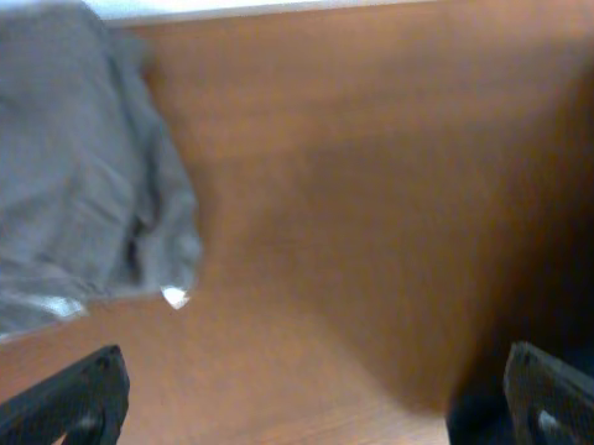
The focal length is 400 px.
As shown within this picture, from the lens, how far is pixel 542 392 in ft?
0.253

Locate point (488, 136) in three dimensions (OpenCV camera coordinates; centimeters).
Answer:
(19.4, -8.7, 39.7)

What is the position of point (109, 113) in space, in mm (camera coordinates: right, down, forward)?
(-141, -83, 310)

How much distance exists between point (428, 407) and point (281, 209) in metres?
0.222

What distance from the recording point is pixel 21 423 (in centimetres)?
6.5

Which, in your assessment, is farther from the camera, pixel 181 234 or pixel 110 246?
pixel 181 234

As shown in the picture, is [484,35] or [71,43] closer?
[71,43]

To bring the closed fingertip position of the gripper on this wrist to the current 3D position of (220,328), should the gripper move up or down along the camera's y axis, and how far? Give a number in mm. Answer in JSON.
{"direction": "down", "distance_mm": 57}

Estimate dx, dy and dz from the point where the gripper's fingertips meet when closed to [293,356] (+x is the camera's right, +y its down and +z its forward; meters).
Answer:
(-0.007, 0.083, 0.256)

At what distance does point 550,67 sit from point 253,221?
1.169 feet

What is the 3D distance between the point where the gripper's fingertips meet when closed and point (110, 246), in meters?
0.247

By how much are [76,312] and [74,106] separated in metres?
0.162

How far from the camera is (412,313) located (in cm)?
36.4

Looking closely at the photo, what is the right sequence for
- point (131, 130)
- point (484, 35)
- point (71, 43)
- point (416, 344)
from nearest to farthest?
point (71, 43), point (131, 130), point (416, 344), point (484, 35)

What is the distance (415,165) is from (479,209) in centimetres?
7.7

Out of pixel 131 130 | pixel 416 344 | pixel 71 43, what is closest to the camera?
pixel 71 43

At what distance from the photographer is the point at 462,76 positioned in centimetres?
40.4

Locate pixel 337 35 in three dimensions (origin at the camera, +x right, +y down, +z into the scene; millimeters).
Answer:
(40, -187, 399)

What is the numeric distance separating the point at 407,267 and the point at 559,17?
33.2 cm

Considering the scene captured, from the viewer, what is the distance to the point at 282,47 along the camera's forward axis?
0.393 meters

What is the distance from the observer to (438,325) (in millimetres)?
364

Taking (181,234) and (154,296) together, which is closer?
(181,234)

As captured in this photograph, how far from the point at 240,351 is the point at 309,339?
0.199 ft

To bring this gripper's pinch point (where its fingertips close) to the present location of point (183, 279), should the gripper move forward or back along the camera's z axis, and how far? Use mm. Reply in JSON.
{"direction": "forward", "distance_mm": 228}

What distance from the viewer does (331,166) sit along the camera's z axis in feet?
1.245

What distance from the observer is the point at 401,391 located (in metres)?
0.353

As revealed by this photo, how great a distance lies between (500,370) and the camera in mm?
362
